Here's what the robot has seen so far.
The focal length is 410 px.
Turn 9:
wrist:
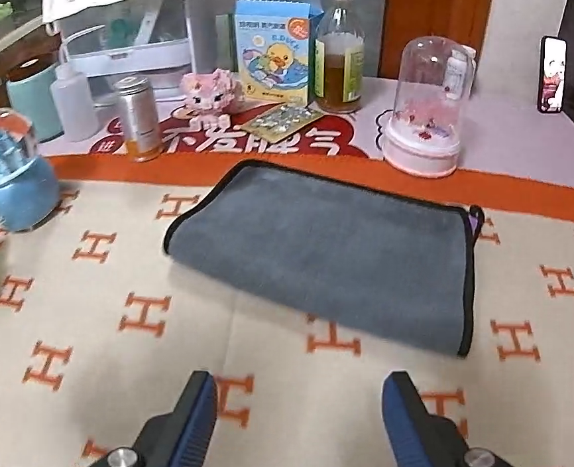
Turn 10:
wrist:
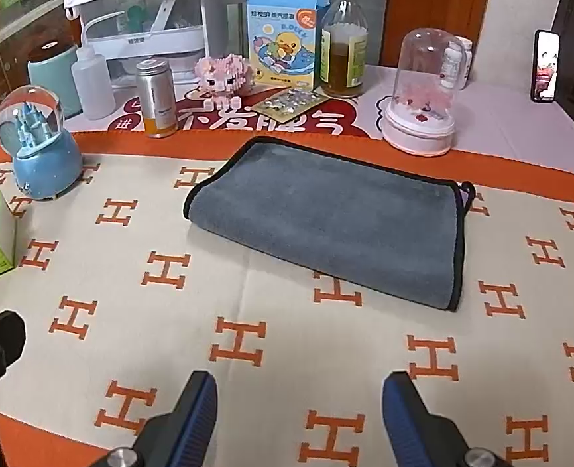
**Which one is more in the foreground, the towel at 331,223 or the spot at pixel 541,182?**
the towel at 331,223

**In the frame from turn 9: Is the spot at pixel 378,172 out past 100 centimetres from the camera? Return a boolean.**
false

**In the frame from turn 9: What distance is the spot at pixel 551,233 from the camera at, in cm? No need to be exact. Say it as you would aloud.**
forty-three centimetres

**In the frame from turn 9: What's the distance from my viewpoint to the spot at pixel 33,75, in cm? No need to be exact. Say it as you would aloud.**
fifty-three centimetres

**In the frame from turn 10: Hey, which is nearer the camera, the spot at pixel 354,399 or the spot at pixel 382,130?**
the spot at pixel 354,399

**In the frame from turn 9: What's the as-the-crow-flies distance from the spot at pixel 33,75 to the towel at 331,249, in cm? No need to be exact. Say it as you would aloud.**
fifty-five centimetres

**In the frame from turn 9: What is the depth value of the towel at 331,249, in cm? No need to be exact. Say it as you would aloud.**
forty centimetres

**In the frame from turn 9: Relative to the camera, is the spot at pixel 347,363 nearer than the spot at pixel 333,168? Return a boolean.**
true

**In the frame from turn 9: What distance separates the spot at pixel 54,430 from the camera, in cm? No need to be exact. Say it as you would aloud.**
twenty-seven centimetres

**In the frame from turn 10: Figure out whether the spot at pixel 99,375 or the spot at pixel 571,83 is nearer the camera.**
the spot at pixel 99,375

